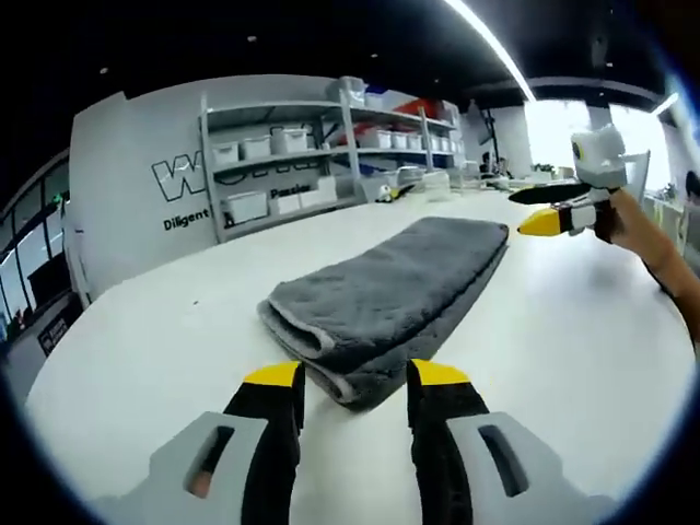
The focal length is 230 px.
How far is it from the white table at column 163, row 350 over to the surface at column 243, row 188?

approx. 2.51 m

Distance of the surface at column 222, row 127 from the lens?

approx. 1.91 m

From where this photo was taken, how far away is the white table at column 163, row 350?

approx. 0.18 m

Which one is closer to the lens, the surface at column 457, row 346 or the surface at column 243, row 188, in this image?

the surface at column 457, row 346

